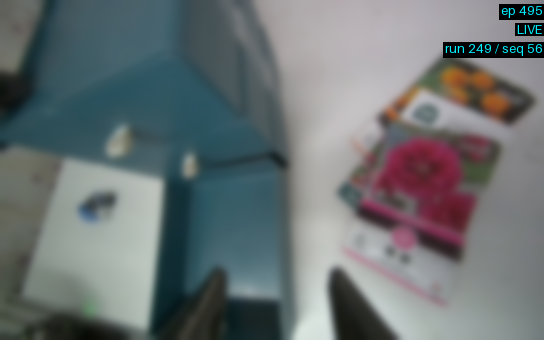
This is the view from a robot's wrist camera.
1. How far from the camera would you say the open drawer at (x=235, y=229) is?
Close to 30.4 centimetres.
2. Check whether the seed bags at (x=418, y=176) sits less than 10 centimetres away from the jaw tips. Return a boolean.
False
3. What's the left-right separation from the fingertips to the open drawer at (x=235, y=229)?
From here, 6.0 centimetres left.
